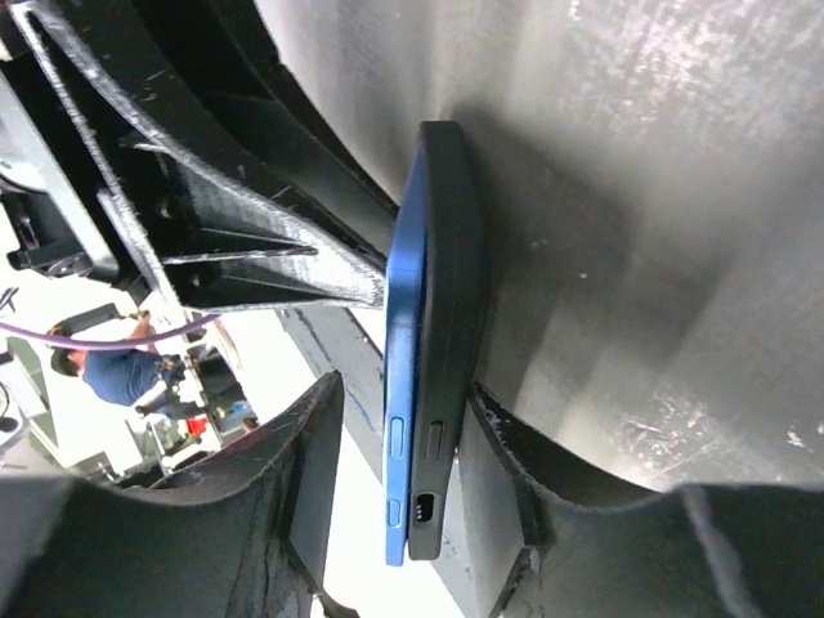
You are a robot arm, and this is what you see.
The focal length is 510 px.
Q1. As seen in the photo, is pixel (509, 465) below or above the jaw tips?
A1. Below

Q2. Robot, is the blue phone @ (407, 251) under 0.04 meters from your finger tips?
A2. No

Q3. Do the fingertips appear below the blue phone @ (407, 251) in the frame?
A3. Yes

